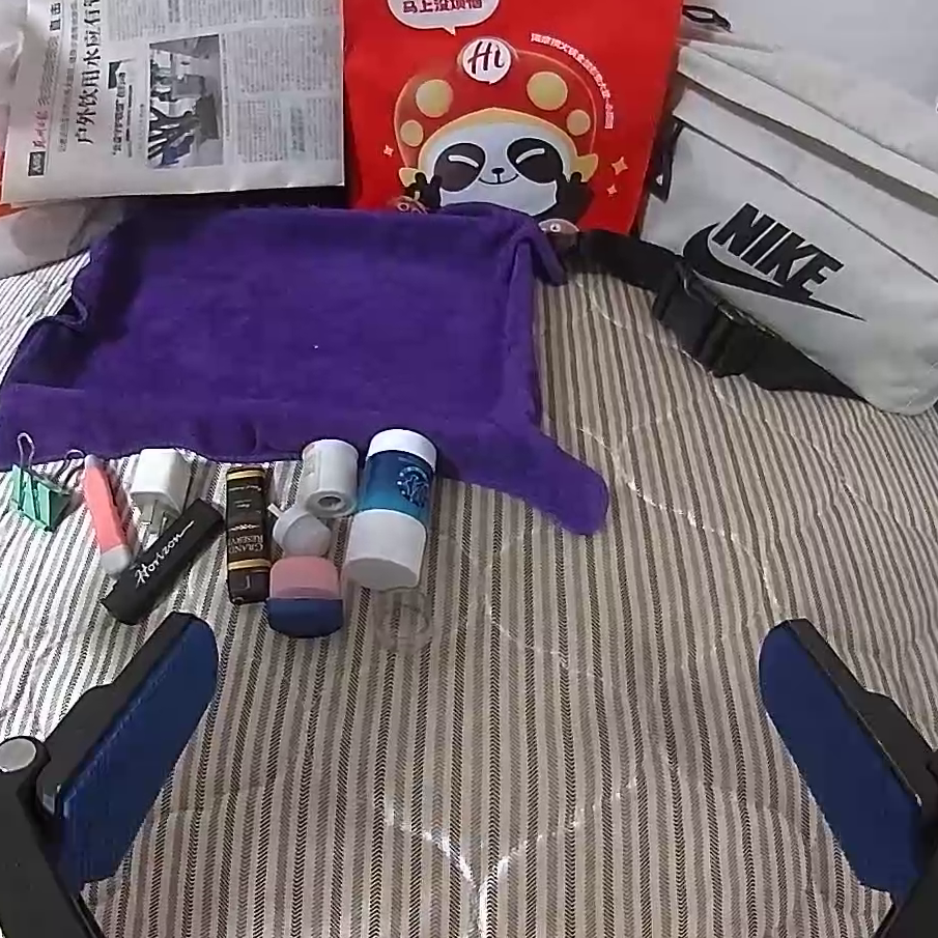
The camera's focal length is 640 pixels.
Would the blue-capped bottle at pixel (x=390, y=508) have to move leftward in the image to sit directly above or below the dark gold-lettered tube at pixel (x=247, y=534)? Format: JSON
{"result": "yes"}
To reach the white plug from the image centre, should the gripper move away from or towards the image's left edge? Format: JSON
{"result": "towards"}
Assuming grippers parked at each side edge of the image and the closer one picks things up, will the left gripper pick up the black case at pixel (x=163, y=546)? Format: JSON
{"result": "yes"}
Someone sharing the camera's viewpoint is told to glance toward the white waist bag at pixel (x=858, y=230). With 12 o'clock straight ahead, should they glance nearer 9 o'clock or 3 o'clock? Format: JSON
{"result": "3 o'clock"}
If the dark gold-lettered tube at pixel (x=247, y=534) were pushed a little toward the left edge of the frame, would it get farther from the centre? Format: JSON
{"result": "yes"}
Were the blue-capped bottle at pixel (x=390, y=508) and the white plug swapped, would the camera then see the blue-capped bottle at pixel (x=390, y=508) to the left or right of the white plug? Format: JSON
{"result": "left"}
